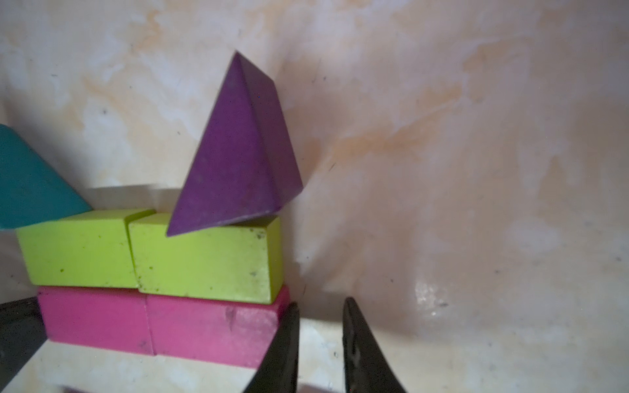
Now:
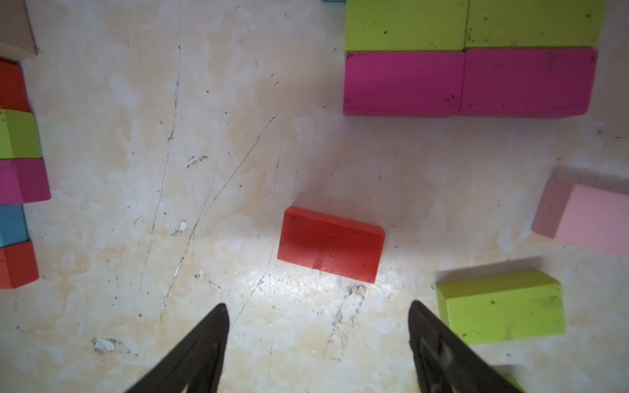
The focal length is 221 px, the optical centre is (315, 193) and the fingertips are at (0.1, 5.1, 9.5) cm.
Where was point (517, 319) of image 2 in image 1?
out of view
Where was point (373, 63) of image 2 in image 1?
[58, 300]
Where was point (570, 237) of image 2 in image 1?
out of view
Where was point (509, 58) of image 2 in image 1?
[188, 308]
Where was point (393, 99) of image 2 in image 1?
[86, 339]
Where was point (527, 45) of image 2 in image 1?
[201, 297]
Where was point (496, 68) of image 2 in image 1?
[178, 318]
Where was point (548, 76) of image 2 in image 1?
[234, 332]
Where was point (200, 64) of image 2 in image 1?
out of view
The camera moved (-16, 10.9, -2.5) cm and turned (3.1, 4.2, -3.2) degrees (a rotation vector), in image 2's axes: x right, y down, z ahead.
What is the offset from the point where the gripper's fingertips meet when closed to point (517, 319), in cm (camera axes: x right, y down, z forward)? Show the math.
Match in image 1: out of view, so can't triangulate
Depth by eye ~ 12.4 cm
Right of the camera ~ 11.3 cm
Down from the camera ~ 6.6 cm
From the fingertips = (right, down, depth) - fingertips = (11.3, 6.6, 12.4) - (0.1, 5.1, 9.5) = (11.2, 1.5, 2.9) cm
Would the fingertips close on that exact spot? no
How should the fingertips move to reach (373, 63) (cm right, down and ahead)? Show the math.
Match in image 1: (58, 300)
Lens distortion: small
Without the rotation = (58, 300) rotated by (-3.1, -4.2, 3.2) degrees = (1, 310)
Parallax in x = 1 - 373 = -372 px
Pixels from centre = 1 - 315 = -314 px
Depth = (focal length * move right - pixels from centre * move ahead) / parallax = (221 * (-16) - (-314) * (-2.5)) / (-372) = (-3536 - 785) / (-372) = -4321 / (-372) = 11.6 cm
Right of the camera ~ 3.0 cm
Down from the camera ~ -6.4 cm
From the fingertips = (right, down, depth) - fingertips = (3.0, -6.4, 11.6) - (0.1, 5.1, 9.5) = (2.9, -11.5, 2.1) cm
Would the fingertips close on that exact spot? no
